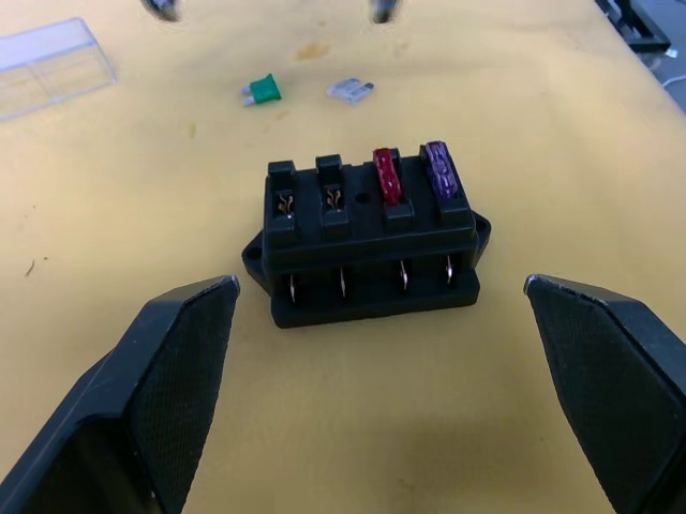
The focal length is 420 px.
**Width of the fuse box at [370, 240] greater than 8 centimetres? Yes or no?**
no

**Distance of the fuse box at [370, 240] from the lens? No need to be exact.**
12 centimetres

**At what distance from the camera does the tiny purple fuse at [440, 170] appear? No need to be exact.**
12 centimetres

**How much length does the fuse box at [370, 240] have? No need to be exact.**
8 centimetres

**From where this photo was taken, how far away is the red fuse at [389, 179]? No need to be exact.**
12 centimetres

